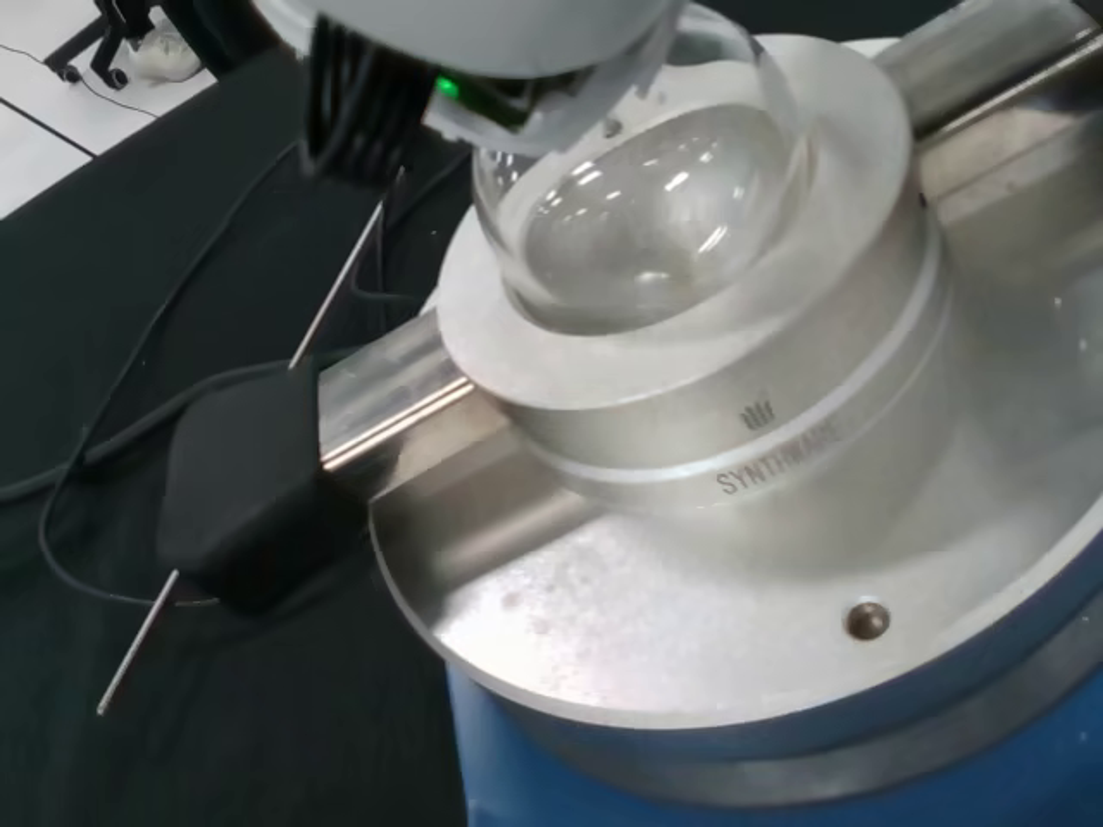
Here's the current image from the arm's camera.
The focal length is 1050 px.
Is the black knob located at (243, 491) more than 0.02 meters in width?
Yep
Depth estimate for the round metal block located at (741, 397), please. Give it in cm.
Approximately 14.4 centimeters
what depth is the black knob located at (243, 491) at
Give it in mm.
Approximately 175 millimeters
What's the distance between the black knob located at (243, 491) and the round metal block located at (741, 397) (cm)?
Approximately 8.4 centimeters
